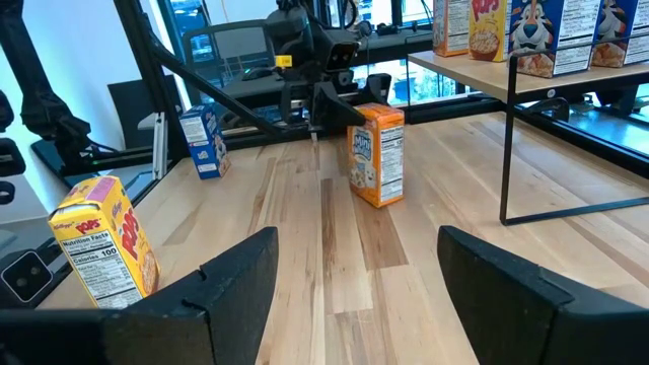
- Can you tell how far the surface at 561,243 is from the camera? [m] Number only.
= 0.328
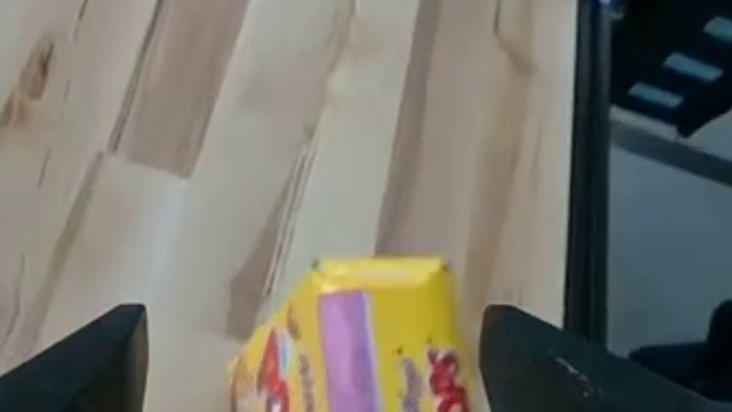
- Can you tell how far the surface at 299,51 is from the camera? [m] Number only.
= 0.362
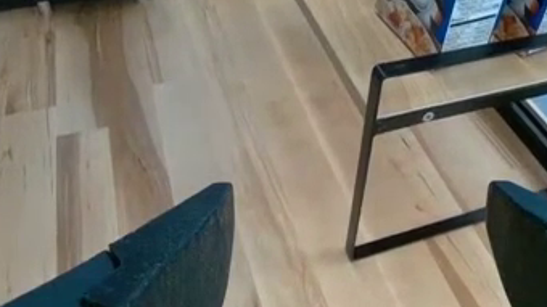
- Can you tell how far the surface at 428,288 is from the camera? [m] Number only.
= 0.381
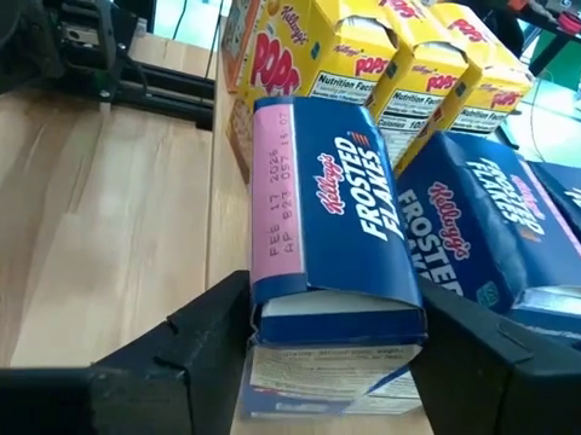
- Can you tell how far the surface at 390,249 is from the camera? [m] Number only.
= 0.085
